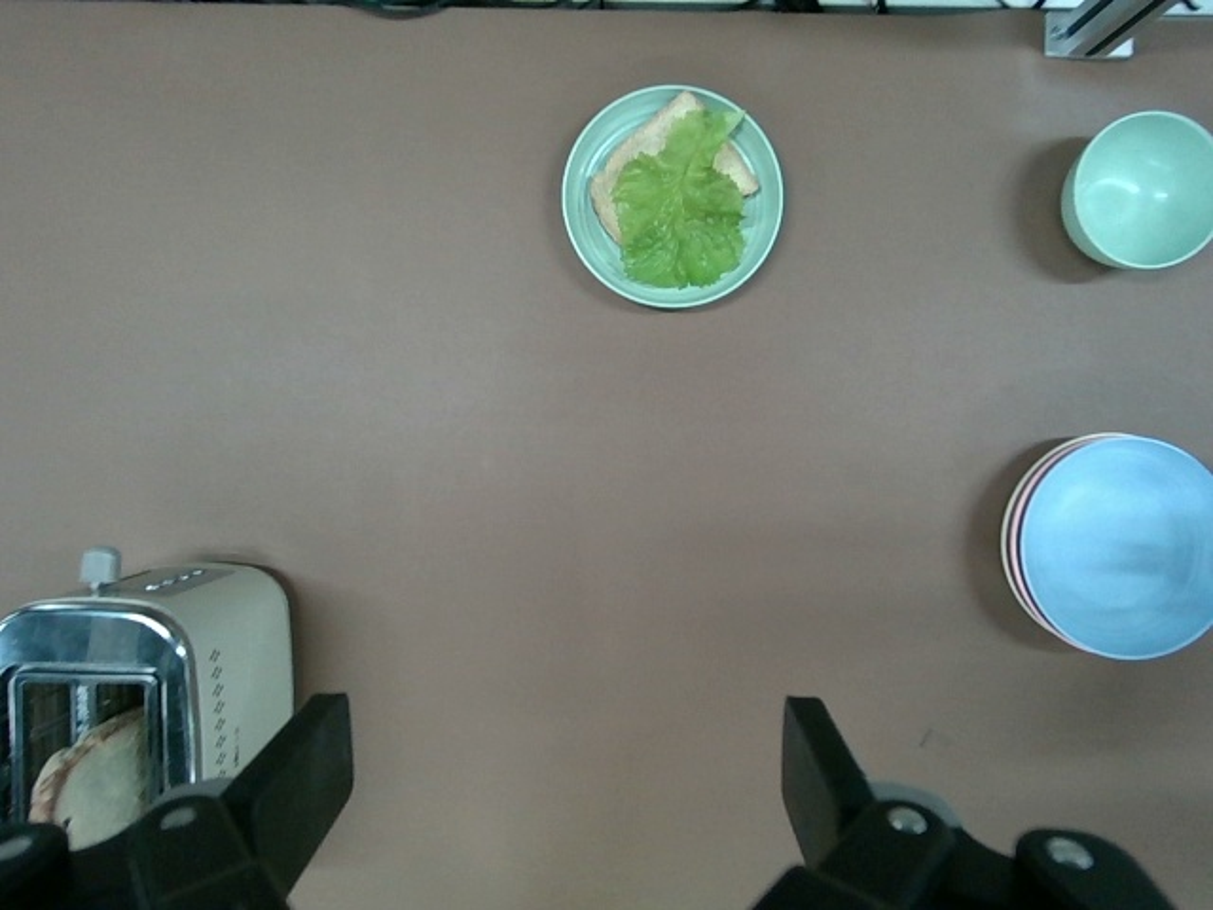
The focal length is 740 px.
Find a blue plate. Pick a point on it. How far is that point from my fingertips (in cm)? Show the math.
Where the fingertips would meet: pixel (566, 741), depth ≈ 16.4 cm
Blue plate: pixel (1119, 522), depth ≈ 67.0 cm
Ahead = object depth − fingertip depth = 67.0 − 16.4 = 50.6 cm
Right of the fingertips ≈ 47.7 cm
Down from the fingertips ≈ -0.8 cm
Distance = √(ahead² + right² + down²) = √(50.6² + 47.7² + (-0.8)²) = 69.5 cm
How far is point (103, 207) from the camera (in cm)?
67.3
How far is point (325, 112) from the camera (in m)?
0.671
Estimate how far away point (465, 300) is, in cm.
67.8
